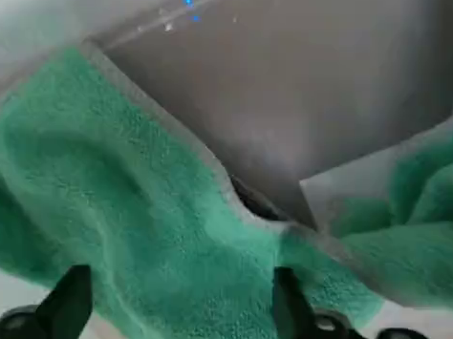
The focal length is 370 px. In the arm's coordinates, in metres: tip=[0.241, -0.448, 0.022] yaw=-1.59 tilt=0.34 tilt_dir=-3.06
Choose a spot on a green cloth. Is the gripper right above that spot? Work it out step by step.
Green cloth: pixel (81, 175)
Where the gripper would land: (183, 277)
Gap right in the image: about -0.035 m
Gap up in the image: about 0.048 m
Image right, in the arm's axes = (cos(yaw), sin(yaw)) = (cos(-1.59), sin(-1.59)) = (-0.019, -1.000)
Image up, in the arm's axes = (-sin(yaw), cos(yaw)) = (1.000, -0.019)
Move = gap right * image right + gap up * image up = -0.035 * (-0.019, -1.000) + 0.048 * (1.000, -0.019) = (0.049, 0.034) m
New position = tip + move = (0.241, -0.448) + (0.049, 0.034) = (0.290, -0.414) m
Distance to move = sqrt(0.049^2 + 0.034^2) = 0.060 m
Lined up (within 0.02 m)? 0.060 >= 0.02, so no
